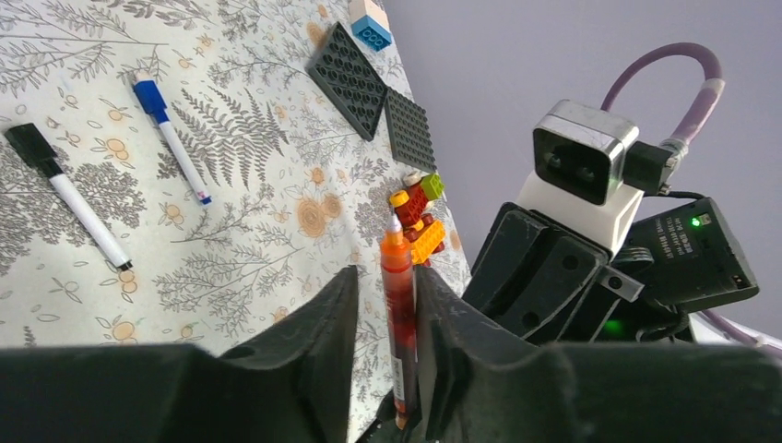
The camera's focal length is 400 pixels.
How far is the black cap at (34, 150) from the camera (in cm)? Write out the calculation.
True size ≈ 1.6 cm
Edge pixels: (23, 160), (46, 142)
Size in pixels = sqrt((46 - 23)^2 + (160 - 142)^2) = 29 px
Depth = focal length * true size / size in pixels = 400 * 1.6 / 29 = 22.1 cm
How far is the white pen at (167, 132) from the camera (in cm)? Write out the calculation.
True size ≈ 11.6 cm
Edge pixels: (136, 72), (205, 204)
Size in pixels = sqrt((205 - 136)^2 + (204 - 72)^2) = 149 px
Depth = focal length * true size / size in pixels = 400 * 11.6 / 149 = 31.1 cm
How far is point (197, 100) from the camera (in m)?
0.352
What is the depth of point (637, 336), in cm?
27.6
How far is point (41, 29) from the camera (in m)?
0.265
